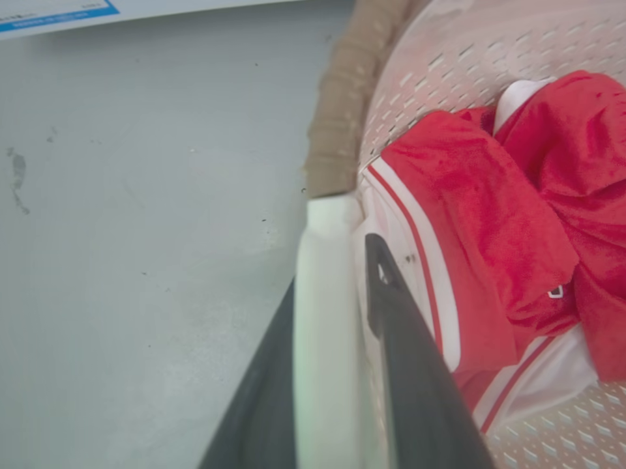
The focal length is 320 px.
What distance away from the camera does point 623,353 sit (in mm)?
188

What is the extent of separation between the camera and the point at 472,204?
191mm

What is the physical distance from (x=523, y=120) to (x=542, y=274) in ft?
0.312

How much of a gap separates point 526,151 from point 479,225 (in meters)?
0.055

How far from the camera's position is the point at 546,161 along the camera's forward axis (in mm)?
176

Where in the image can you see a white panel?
(35, 10)

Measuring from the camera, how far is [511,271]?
0.186 m

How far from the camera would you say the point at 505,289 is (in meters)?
0.187

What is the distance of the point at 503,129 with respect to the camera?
0.187 m

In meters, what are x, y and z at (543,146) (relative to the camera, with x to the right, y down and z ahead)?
(0.141, -0.054, 0.178)

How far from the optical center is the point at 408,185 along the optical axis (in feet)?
0.662

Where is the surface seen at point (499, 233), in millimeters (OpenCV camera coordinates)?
(116, 0, 186)

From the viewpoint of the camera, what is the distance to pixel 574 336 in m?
0.204
